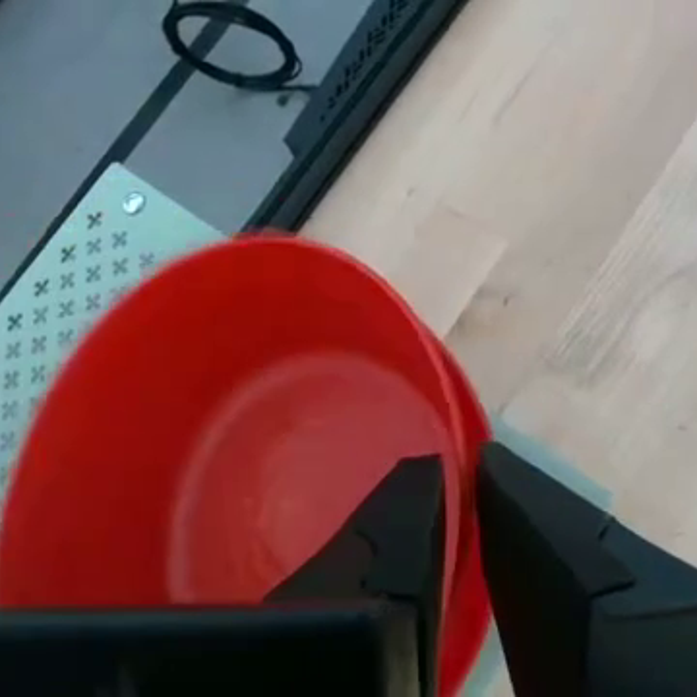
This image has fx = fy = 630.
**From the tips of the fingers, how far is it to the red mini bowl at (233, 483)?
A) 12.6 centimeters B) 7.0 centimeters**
B

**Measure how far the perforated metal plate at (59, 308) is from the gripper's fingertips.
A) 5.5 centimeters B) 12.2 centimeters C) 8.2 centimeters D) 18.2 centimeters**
D

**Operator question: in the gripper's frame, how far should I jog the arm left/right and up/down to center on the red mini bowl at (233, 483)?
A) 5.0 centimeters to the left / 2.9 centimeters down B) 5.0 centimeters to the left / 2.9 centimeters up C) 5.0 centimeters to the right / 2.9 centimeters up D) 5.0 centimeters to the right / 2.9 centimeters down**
A

